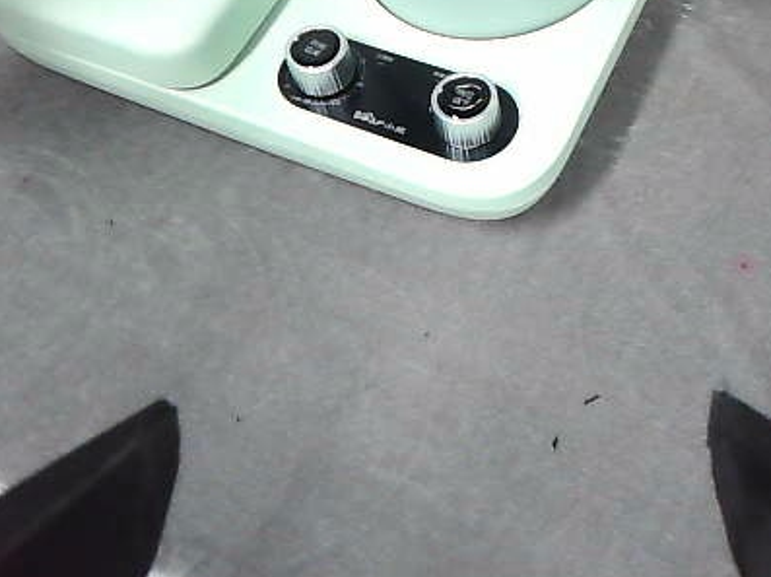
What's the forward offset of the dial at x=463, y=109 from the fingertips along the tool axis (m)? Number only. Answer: 0.309
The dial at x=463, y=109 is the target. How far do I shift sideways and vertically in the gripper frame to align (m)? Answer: right 0.009, then down 0.033
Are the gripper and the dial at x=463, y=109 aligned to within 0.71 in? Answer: No
